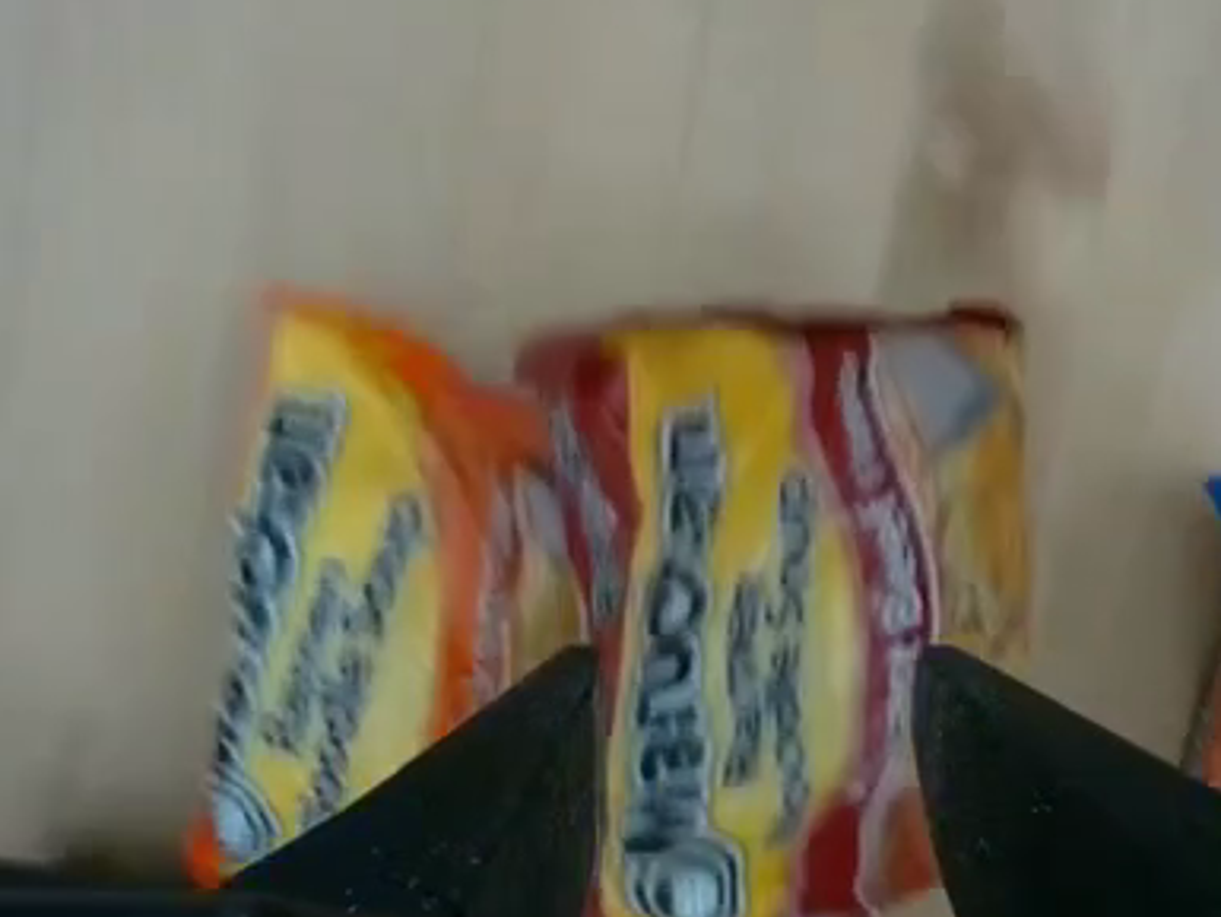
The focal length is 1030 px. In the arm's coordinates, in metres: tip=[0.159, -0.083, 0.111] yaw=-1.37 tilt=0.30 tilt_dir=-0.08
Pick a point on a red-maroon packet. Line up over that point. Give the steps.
Red-maroon packet: at (743, 512)
Spot straight below the gripper: (684, 589)
Gap right in the image ≈ 0.011 m
Gap up in the image ≈ 0.013 m
Image right, in the arm's axes = (cos(yaw), sin(yaw)) = (cos(-1.37), sin(-1.37)) = (0.199, -0.980)
Image up, in the arm's axes = (-sin(yaw), cos(yaw)) = (0.980, 0.199)
Move = gap right × image right + gap up × image up = 0.011 × (0.199, -0.980) + 0.013 × (0.980, 0.199) = (0.015, -0.008) m
New position = tip + move = (0.159, -0.083) + (0.015, -0.008) = (0.174, -0.091) m
Distance to move = √(0.015² + (-0.008)²) = 0.017 m
Lined up to begin with (within 0.02 m)? 0.017 < 0.02, so yes
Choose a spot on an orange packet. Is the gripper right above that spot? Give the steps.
Orange packet: at (350, 639)
Spot straight below the gripper: (684, 589)
Gap right in the image ≈ -0.062 m
Gap up in the image ≈ -0.012 m
Image right, in the arm's axes = (cos(yaw), sin(yaw)) = (cos(-1.37), sin(-1.37)) = (0.199, -0.980)
Image up, in the arm's axes = (-sin(yaw), cos(yaw)) = (0.980, 0.199)
Move = gap right × image right + gap up × image up = -0.062 × (0.199, -0.980) + (-0.012) × (0.980, 0.199) = (-0.024, 0.058) m
New position = tip + move = (0.159, -0.083) + (-0.024, 0.058) = (0.135, -0.025) m
Distance to move = √((-0.024)² + 0.058²) = 0.063 m
Lined up (within 0.02 m)? 0.063 ≥ 0.02, so no
